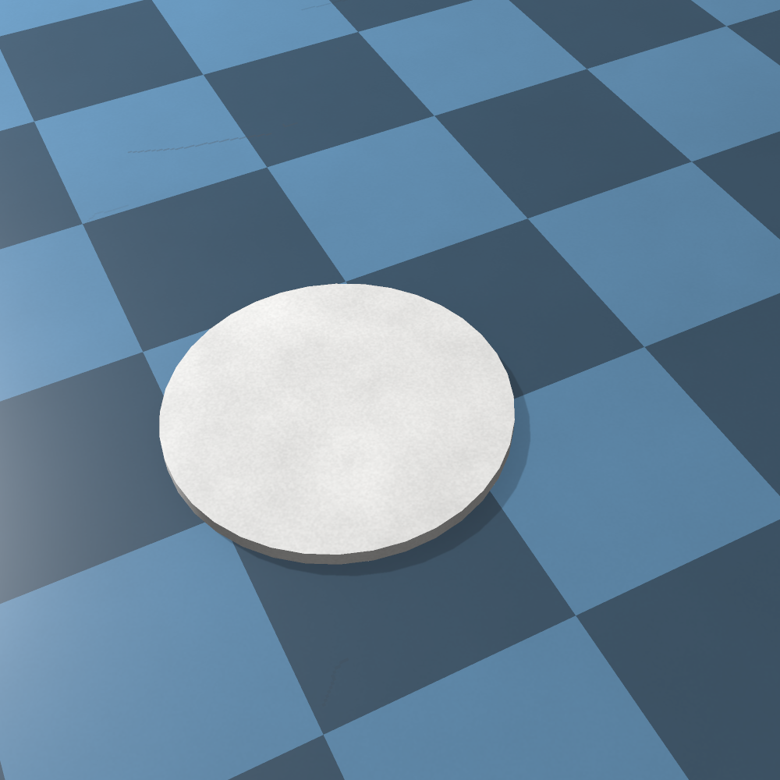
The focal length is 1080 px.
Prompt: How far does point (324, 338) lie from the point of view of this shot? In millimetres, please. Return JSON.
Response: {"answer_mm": 283}

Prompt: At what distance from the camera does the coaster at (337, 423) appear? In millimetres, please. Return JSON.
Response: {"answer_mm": 264}

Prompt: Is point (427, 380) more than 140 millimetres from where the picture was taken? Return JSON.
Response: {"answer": true}

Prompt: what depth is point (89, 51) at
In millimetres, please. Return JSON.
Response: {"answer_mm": 386}

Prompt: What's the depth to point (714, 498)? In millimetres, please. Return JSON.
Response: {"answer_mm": 252}

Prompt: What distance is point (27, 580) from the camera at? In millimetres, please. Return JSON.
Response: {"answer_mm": 241}

